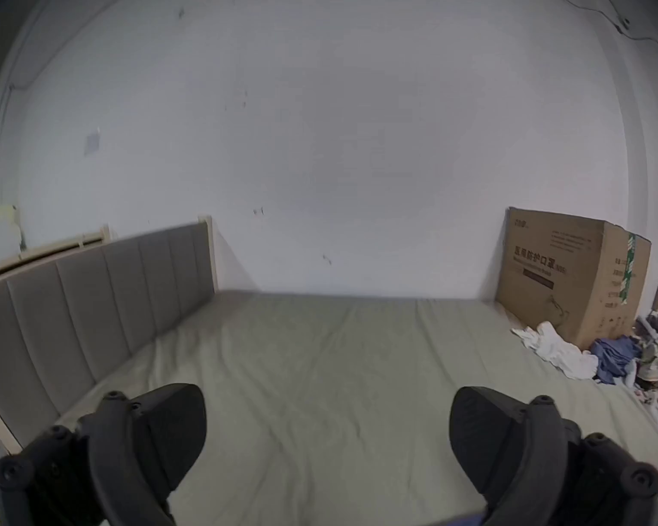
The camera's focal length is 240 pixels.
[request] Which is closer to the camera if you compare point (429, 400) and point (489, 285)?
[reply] Point (429, 400).
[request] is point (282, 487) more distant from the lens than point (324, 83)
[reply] No.
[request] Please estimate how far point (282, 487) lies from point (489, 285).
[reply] 130.4 centimeters.
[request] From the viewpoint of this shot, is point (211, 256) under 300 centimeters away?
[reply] Yes.
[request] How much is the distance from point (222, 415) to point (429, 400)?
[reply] 47.3 centimeters.
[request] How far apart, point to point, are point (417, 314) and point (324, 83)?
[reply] 113.2 centimeters.
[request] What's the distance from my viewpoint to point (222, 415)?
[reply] 42.6 centimeters.
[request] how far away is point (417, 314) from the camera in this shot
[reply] 95.9 centimeters.
